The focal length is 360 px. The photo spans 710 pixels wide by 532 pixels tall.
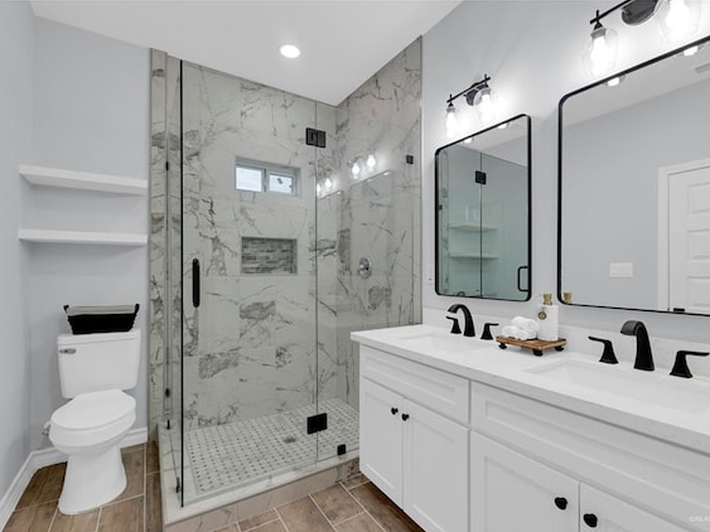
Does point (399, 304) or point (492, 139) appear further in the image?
point (399, 304)

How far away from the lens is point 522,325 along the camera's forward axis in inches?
62.0

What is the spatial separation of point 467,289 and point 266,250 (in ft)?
4.36

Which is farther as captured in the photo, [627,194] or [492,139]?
[492,139]

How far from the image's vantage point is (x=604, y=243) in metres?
1.45

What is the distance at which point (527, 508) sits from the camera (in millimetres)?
1122

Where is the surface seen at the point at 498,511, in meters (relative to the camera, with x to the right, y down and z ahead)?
(0.49, 0.83, 1.21)

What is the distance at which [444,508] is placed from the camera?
4.65 feet

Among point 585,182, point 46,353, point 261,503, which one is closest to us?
point 585,182

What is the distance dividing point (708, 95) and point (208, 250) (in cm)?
233

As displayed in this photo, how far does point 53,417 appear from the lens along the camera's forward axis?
6.17 ft

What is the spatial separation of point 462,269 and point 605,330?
0.80 m

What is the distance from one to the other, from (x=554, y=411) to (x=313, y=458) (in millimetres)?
1504

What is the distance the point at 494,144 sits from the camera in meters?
1.90

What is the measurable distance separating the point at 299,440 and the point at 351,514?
59cm

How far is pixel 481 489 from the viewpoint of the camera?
1.27 m

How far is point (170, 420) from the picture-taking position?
8.10 ft

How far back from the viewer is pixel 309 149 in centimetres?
243

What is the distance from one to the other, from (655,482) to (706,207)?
0.91m

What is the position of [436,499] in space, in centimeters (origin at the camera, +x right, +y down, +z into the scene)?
(33, 95, 146)

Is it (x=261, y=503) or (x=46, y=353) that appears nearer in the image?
(x=261, y=503)

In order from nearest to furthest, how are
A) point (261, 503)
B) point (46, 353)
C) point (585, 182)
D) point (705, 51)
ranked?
1. point (705, 51)
2. point (585, 182)
3. point (261, 503)
4. point (46, 353)

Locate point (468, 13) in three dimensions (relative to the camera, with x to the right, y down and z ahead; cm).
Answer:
(65, -146, 207)
